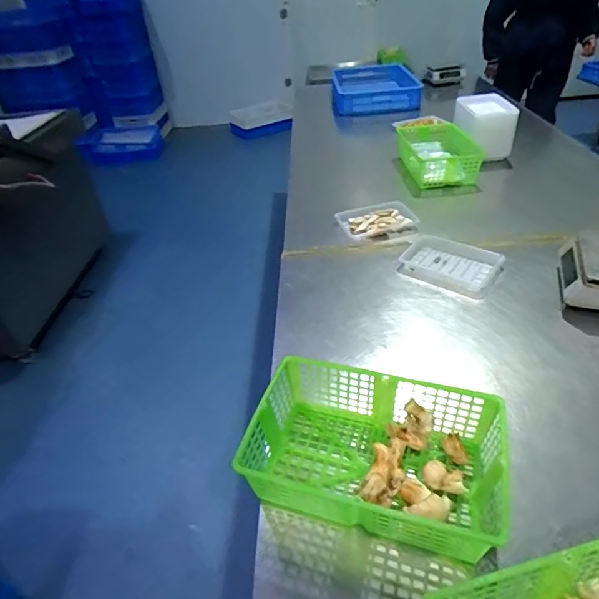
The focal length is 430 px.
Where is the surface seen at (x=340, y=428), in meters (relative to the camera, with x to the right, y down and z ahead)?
(0.068, 0.212, 0.710)

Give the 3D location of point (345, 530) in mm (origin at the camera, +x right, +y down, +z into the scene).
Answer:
(63, 317, 593)

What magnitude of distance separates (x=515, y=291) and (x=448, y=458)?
1.514 feet

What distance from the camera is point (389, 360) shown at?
84.9cm

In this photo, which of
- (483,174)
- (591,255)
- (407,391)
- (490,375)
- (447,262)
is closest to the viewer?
(407,391)

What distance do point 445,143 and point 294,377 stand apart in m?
1.244

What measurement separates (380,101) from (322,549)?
1972 millimetres

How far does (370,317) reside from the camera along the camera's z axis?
93.5cm

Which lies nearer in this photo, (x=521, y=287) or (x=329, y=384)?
(x=329, y=384)

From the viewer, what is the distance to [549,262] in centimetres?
100.4

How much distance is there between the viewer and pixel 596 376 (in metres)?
0.757

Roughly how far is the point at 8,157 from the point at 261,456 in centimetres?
159.6

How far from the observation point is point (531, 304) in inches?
35.58

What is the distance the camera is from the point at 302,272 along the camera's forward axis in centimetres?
105.6

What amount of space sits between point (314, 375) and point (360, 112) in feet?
5.745

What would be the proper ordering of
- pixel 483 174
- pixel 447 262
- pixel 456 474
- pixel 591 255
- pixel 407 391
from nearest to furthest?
pixel 456 474, pixel 407 391, pixel 591 255, pixel 447 262, pixel 483 174

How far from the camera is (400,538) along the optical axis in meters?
0.564

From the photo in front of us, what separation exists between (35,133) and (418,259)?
1.637 m

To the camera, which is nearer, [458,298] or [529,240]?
[458,298]

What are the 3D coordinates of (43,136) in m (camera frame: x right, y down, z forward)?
(-1.058, -0.676, 1.789)

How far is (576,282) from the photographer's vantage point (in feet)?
2.819

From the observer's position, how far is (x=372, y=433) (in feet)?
2.307
